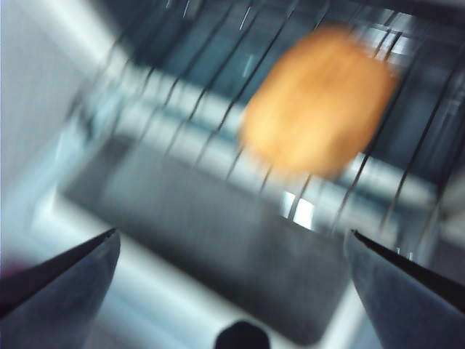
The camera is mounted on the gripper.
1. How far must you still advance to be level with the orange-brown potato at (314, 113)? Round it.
The approach depth from the fingertips to the orange-brown potato at (314, 113) is about 4 cm.
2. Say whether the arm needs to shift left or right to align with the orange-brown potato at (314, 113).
The orange-brown potato at (314, 113) lies to the gripper's right.
